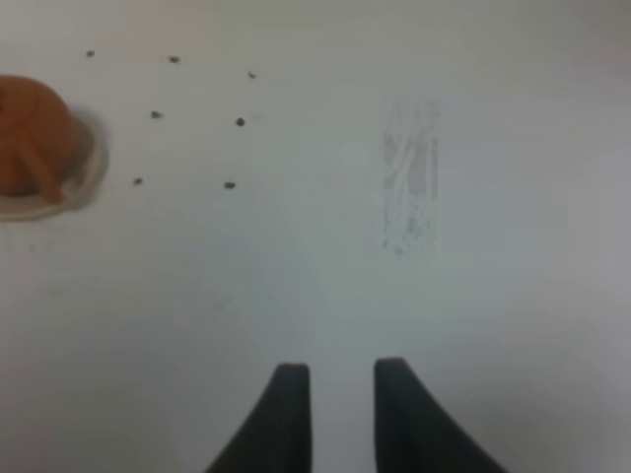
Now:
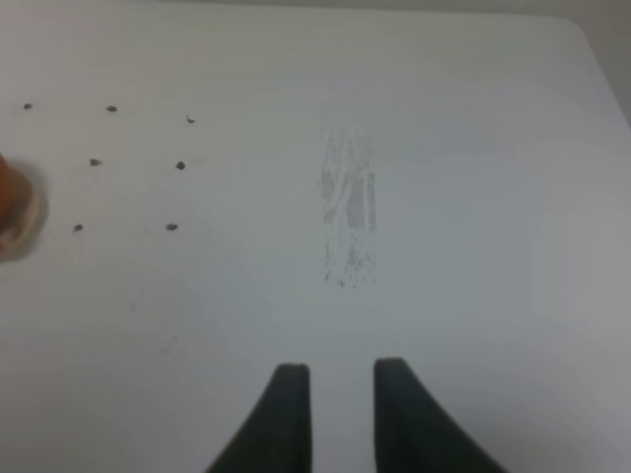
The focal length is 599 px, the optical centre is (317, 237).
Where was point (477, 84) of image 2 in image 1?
[555, 46]
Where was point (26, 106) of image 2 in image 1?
[88, 53]
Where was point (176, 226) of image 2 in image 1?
[234, 184]
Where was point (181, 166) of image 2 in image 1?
[241, 122]
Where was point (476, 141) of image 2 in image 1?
[551, 108]
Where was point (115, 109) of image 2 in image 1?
[178, 60]
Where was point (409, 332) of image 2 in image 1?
[467, 307]
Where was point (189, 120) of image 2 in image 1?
[251, 75]
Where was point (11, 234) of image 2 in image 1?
[72, 183]
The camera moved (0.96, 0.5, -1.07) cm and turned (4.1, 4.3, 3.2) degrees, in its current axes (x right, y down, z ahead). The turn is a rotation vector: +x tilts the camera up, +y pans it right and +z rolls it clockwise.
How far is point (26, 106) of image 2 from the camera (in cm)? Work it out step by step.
In image 1: (88, 53)
Lens distortion: small
With the camera's turn undone = (88, 53) rotated by (-4.1, -4.3, -3.2) degrees = (31, 108)
Disparity in x = 31 - 26 = 5 px, too small to triangulate
Depth by eye ≈ 53.7 cm
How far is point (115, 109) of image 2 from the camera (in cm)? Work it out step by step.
In image 1: (178, 60)
Lens distortion: small
With the camera's turn undone = (178, 60) rotated by (-4.1, -4.3, -3.2) degrees = (124, 112)
Disparity in x = 124 - 115 = 9 px, too small to triangulate
Depth by eye ≈ 53.8 cm
